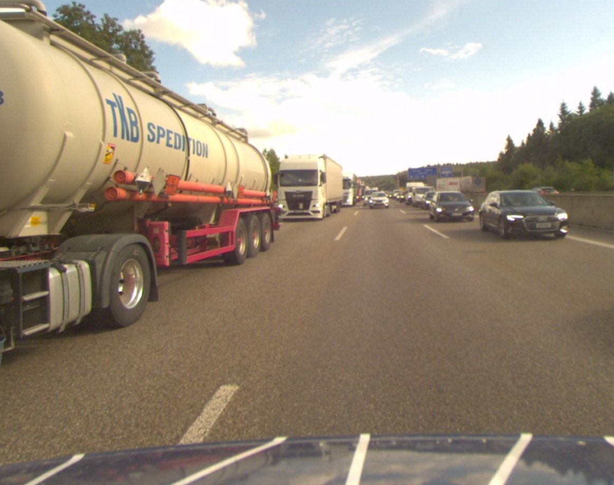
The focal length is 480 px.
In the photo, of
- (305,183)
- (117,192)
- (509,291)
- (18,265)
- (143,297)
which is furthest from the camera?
(305,183)

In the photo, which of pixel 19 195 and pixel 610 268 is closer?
pixel 19 195

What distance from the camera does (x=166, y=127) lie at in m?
7.72

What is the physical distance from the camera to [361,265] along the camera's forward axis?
10.9 meters

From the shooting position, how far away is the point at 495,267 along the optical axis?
9488mm

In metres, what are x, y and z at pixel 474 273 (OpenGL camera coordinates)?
(3.29, -0.60, -8.97)

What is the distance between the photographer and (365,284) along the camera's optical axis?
27.8 feet

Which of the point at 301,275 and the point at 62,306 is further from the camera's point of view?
the point at 301,275

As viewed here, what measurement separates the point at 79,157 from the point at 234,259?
210 inches

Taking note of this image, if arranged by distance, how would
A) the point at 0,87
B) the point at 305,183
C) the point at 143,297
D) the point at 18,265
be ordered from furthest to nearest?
the point at 305,183 → the point at 143,297 → the point at 18,265 → the point at 0,87

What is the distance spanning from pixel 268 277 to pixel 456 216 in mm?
13966

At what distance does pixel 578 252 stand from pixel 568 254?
40 cm

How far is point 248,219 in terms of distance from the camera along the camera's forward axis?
11644mm

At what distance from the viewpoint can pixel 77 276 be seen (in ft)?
17.9

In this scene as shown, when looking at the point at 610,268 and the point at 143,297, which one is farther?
the point at 610,268

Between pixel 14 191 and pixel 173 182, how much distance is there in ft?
10.4

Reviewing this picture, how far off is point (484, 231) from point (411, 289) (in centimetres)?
1002

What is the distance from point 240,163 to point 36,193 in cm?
677

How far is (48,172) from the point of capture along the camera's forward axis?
5.08 metres

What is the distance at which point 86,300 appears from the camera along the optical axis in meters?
5.42

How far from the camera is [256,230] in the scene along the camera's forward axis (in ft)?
40.2

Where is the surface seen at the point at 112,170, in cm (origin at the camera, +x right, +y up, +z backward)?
(-233, 91, -616)

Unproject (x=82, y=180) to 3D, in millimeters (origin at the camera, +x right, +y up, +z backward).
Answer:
(-2446, 717, -5636)
